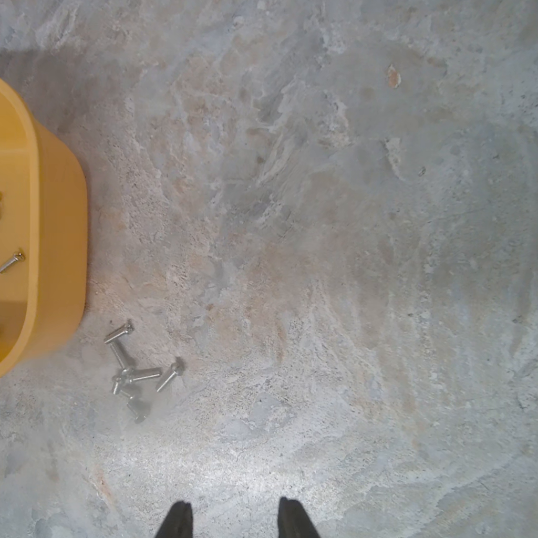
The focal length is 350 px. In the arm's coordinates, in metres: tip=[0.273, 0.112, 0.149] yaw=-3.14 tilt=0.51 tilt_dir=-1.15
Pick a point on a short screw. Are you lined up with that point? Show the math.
Short screw: pixel (125, 329)
Spot straight below the gripper: (284, 397)
Gap right in the image ~ -0.114 m
Gap up in the image ~ 0.040 m
Image right, in the arm's axes = (cos(yaw), sin(yaw)) = (cos(-3.14), sin(-3.14)) = (-1.000, -0.002)
Image up, in the arm's axes = (-sin(yaw), cos(yaw)) = (0.002, -1.000)
Move = gap right * image right + gap up * image up = -0.114 * (-1.000, -0.002) + 0.040 * (0.002, -1.000) = (0.114, -0.040) m
New position = tip + move = (0.273, 0.112) + (0.114, -0.040) = (0.387, 0.072) m
Distance to move = sqrt(0.114**2 + (-0.040)**2) = 0.121 m
Lined up (within 0.02 m)? 0.121 >= 0.02, so no
